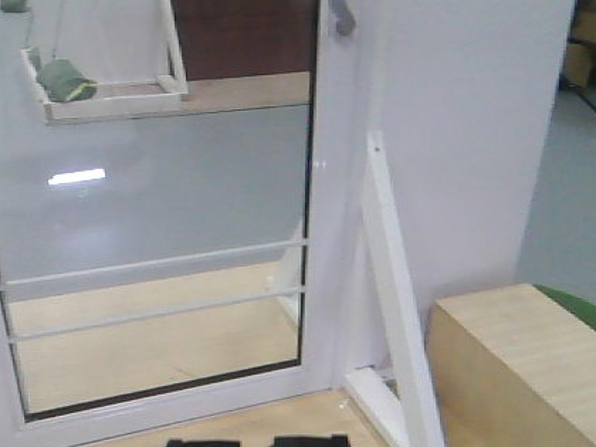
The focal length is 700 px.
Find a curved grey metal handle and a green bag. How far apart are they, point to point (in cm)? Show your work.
Curved grey metal handle: at (345, 26), depth ≈ 114.2 cm
Green bag: at (64, 84), depth ≈ 108.9 cm
Gap in the image plane ≈ 45.4 cm
Depth gap = 114.2 − 108.9 = 5.3 cm
Straight-line distance = √(gap in the image plane² + depth gap²) = √(45.4² + 5.3²) = 45.7 cm
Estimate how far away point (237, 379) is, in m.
1.451
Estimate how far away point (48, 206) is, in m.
1.173
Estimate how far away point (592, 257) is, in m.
2.159
